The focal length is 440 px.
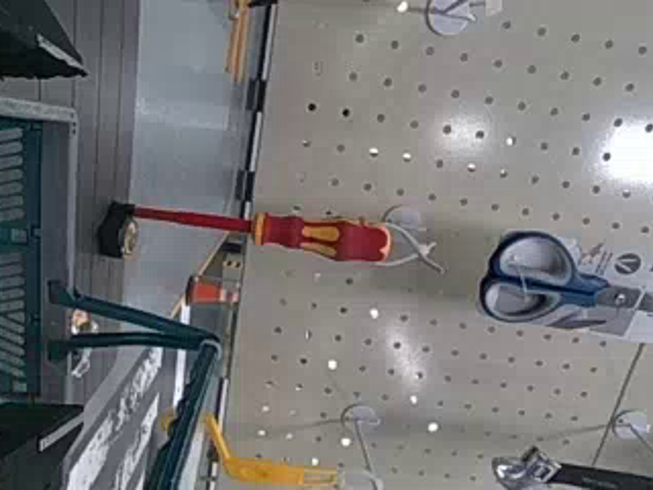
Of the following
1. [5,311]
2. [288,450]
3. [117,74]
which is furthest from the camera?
[288,450]

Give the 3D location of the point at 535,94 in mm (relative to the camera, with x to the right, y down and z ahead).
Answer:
(174, -126, 381)

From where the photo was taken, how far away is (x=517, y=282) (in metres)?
0.328

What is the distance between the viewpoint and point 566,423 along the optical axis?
1.542 feet

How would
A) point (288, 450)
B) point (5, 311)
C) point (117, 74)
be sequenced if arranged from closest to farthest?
point (5, 311)
point (117, 74)
point (288, 450)

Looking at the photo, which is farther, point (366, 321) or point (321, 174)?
point (366, 321)

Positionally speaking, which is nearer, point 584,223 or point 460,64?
point 460,64

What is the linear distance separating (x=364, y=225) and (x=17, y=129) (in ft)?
0.775

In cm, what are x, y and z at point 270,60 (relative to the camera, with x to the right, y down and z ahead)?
(-4.6, -15.0, 35.8)

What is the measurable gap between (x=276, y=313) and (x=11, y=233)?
0.221 meters

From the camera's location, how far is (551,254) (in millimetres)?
326

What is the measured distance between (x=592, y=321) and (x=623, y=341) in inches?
5.26

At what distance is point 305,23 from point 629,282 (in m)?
0.315

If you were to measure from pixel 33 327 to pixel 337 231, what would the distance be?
22.9 centimetres

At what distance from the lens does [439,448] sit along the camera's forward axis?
0.465 m

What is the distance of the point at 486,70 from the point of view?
37.2cm

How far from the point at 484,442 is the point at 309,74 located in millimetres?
403

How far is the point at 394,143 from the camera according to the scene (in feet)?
1.251

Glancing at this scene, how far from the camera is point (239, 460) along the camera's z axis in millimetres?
351

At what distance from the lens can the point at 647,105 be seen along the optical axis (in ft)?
1.282

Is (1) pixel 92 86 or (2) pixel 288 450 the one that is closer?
(1) pixel 92 86

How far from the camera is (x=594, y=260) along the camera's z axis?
33.4cm

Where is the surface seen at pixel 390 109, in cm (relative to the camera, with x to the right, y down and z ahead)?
(5.3, -11.3, 37.4)
